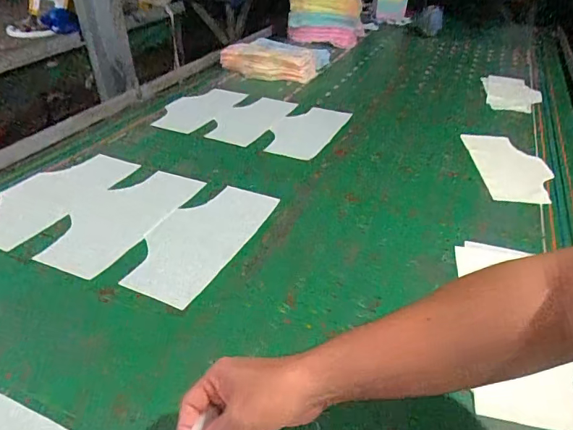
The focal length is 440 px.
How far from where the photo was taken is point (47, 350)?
57.4 cm

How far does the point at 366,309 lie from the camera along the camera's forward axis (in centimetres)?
64.5

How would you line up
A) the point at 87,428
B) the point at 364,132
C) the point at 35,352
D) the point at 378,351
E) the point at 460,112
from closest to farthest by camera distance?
the point at 378,351 → the point at 87,428 → the point at 35,352 → the point at 364,132 → the point at 460,112

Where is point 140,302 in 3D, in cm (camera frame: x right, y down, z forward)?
(-21.7, 13.0, 65.5)

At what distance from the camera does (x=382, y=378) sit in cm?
39.7

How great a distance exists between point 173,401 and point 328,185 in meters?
0.603

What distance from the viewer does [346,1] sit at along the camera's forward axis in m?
2.203

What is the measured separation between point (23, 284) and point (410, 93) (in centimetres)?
127.1

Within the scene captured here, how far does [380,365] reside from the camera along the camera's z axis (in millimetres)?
396

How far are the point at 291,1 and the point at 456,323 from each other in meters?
1.986

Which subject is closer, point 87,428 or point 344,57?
point 87,428

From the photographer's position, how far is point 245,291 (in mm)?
672

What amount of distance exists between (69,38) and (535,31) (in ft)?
7.288

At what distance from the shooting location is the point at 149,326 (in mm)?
606

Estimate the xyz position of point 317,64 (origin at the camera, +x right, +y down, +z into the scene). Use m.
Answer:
(0.117, -0.558, 1.609)

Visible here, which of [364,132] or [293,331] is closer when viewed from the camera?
[293,331]

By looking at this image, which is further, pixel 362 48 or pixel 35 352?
pixel 362 48

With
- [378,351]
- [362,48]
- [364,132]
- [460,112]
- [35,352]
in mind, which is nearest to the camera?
[378,351]

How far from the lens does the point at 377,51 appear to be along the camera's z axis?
204.9cm

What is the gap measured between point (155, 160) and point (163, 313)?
0.525 meters

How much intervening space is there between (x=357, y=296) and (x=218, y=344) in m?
0.220

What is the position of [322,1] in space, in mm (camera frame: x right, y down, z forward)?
(170, -1008, 2050)

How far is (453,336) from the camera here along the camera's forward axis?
0.387 m
